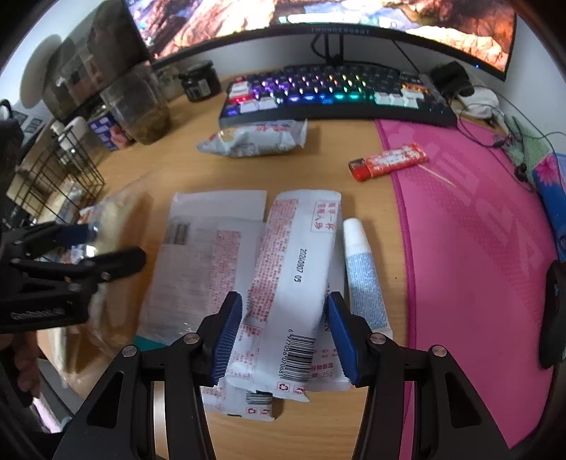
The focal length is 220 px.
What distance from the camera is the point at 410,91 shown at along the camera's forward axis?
0.642 feet

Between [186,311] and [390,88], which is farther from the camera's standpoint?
[390,88]

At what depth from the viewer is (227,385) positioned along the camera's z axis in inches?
4.28

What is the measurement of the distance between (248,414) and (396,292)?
12.8 cm

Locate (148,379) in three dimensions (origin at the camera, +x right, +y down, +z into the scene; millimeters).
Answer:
(-51, 54, 59)

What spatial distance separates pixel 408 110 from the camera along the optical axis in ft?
0.630

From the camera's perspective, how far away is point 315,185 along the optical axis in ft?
0.599

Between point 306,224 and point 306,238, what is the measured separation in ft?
0.037

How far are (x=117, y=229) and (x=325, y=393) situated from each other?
18.0 centimetres

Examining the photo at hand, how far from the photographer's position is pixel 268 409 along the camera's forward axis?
0.104 metres

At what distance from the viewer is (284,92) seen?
8.89 inches

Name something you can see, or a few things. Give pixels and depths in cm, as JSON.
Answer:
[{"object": "white-and-red sachet", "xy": [297, 282], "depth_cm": 12.2}, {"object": "white tube", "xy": [364, 272], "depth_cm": 12.9}]

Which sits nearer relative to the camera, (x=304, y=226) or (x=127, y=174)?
(x=304, y=226)

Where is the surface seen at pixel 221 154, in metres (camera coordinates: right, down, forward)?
(-0.061, -0.086, 0.205)

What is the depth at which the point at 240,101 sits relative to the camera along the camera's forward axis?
23.5 cm

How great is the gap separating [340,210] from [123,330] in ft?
0.628

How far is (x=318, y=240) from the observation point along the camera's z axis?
0.135 meters

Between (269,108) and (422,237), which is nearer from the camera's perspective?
(422,237)
